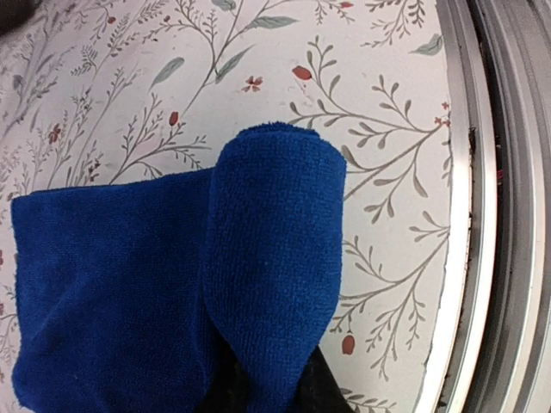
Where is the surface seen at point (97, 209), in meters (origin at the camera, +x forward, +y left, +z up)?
(0.132, 0.089, -0.004)

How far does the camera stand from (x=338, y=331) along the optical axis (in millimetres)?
110

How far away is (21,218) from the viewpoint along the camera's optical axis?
0.453ft

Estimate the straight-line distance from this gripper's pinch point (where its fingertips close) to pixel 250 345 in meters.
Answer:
0.028

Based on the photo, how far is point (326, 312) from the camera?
0.077m

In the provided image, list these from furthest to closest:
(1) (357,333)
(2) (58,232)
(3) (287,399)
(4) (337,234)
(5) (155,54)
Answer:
(5) (155,54) → (2) (58,232) → (1) (357,333) → (4) (337,234) → (3) (287,399)

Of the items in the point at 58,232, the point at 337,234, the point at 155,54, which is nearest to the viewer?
the point at 337,234

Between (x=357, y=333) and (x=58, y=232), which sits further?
(x=58, y=232)

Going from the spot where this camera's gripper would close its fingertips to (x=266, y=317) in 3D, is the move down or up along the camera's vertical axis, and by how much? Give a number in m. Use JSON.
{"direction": "up", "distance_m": 0.022}

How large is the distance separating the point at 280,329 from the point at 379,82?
0.398ft

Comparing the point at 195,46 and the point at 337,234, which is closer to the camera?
the point at 337,234

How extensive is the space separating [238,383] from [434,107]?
0.140 m

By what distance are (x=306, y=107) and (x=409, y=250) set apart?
0.261 ft

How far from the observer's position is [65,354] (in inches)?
4.62

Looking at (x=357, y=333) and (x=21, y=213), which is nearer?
(x=357, y=333)

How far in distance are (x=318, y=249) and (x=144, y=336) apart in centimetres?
9.2

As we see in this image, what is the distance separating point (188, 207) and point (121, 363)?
0.272ft

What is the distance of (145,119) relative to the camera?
147 mm

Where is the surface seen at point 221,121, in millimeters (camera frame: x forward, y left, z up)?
(139, 25, 39)

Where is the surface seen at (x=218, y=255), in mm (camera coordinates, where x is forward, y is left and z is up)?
(79, 15, -15)

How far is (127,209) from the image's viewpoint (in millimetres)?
128

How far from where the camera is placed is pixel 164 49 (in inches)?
6.21

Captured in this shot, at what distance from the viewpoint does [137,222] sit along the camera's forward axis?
126 mm

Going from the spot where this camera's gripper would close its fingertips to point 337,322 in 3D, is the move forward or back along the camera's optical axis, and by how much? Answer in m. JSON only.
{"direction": "forward", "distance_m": 0.017}

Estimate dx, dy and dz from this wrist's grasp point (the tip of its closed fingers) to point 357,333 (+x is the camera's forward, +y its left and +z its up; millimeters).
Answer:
(15, -34, -2)

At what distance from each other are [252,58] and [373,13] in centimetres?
7.8

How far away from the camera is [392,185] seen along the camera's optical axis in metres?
0.119
